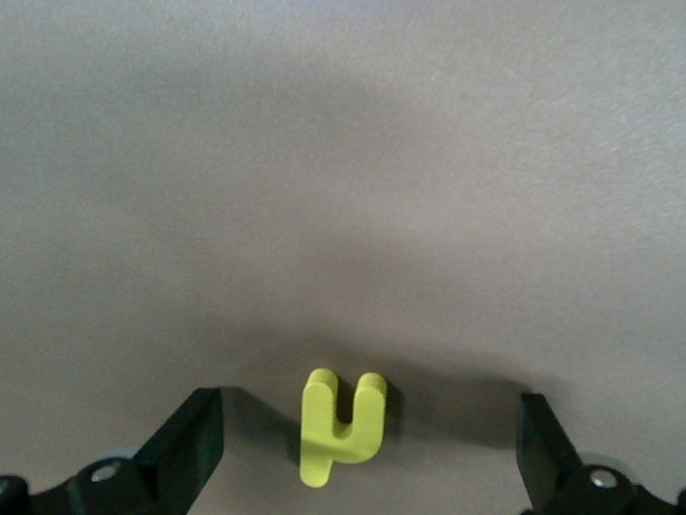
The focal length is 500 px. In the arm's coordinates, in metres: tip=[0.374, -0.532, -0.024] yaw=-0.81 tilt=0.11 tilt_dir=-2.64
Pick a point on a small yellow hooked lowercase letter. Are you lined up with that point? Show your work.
Small yellow hooked lowercase letter: pixel (330, 441)
Going straight down, the gripper lands at: (370, 417)
Gap right in the image ≈ -0.009 m
Gap up in the image ≈ 0.006 m, after correcting for the viewing angle (in raw pixels, the point is below the landing spot)
Image right, in the arm's axes = (cos(yaw), sin(yaw)) = (cos(-0.81), sin(-0.81)) = (0.689, -0.724)
Image up, in the arm's axes = (-sin(yaw), cos(yaw)) = (0.724, 0.689)
Move = gap right × image right + gap up × image up = -0.009 × (0.689, -0.724) + 0.006 × (0.724, 0.689) = (-0.002, 0.011) m
Target = tip + move = (0.374, -0.532) + (-0.002, 0.011) = (0.372, -0.521) m
Distance to move = √((-0.002)² + 0.011²) = 0.011 m
Lined up (within 0.02 m)? 0.011 < 0.02, so yes
